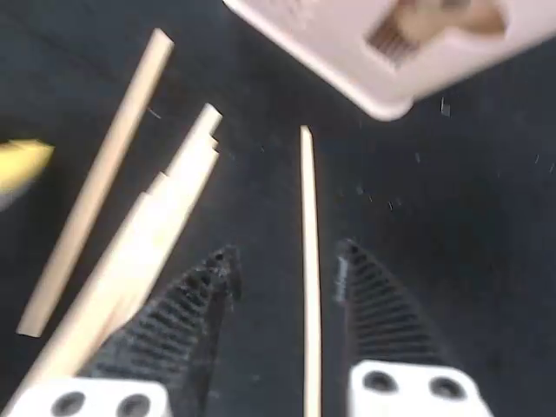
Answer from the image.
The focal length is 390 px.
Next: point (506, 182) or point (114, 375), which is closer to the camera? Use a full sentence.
Of point (506, 182) and point (114, 375), the lower depth value goes to point (114, 375).
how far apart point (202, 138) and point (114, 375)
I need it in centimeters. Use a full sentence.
The actual distance between point (202, 138) and point (114, 375) is close to 16.7 cm.
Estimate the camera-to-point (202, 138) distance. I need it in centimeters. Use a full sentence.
Looking through the camera, point (202, 138) is about 22.9 cm away.
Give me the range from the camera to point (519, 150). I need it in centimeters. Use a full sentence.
The z-distance from the camera to point (519, 150) is 25.0 cm.
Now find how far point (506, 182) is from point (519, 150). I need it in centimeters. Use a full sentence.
From point (519, 150) to point (506, 182) it is 2.1 cm.
